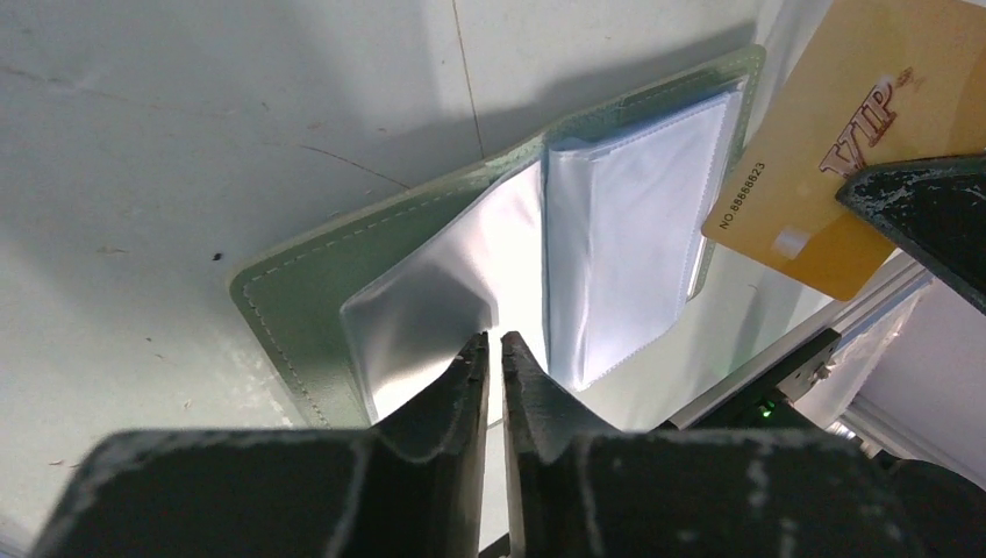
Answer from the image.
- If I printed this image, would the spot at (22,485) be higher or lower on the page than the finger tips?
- Lower
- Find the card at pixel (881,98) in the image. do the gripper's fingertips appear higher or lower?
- Lower
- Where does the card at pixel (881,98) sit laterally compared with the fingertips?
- Right: 11.2 cm
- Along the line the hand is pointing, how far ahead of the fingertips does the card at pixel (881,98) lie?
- 4.9 cm
